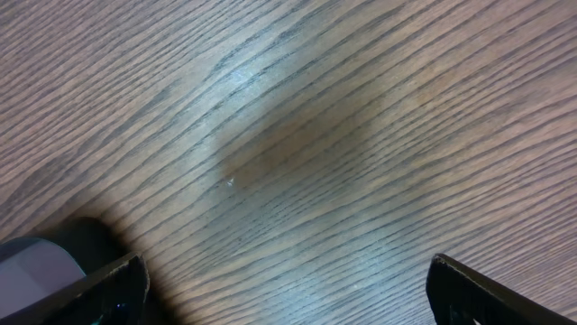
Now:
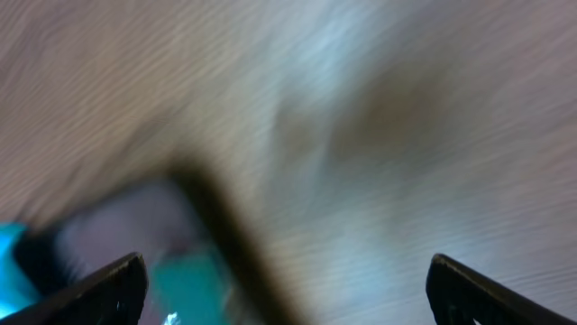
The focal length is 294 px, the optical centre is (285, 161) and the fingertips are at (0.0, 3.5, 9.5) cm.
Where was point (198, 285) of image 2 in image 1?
out of view
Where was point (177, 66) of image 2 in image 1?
[69, 114]
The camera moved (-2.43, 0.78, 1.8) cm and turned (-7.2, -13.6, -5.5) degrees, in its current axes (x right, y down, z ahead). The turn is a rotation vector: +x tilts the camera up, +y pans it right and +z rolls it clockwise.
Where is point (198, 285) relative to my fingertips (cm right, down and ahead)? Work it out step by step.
Same point in image 1: out of view, so can't triangulate
Estimated depth ≈ 23.3 cm
Right of the camera = (x - centre x) * depth / focal length = (198 - 285) * 23.3 / 294 = -6.9 cm
Down from the camera = (y - centre y) * depth / focal length = (285 - 161) * 23.3 / 294 = 9.8 cm
From the fingertips = (right, down, depth) - fingertips = (-6.9, 9.8, 23.3) - (0.0, 3.5, 9.5) = (-6.9, 6.3, 13.8) cm
Between the fingers? no
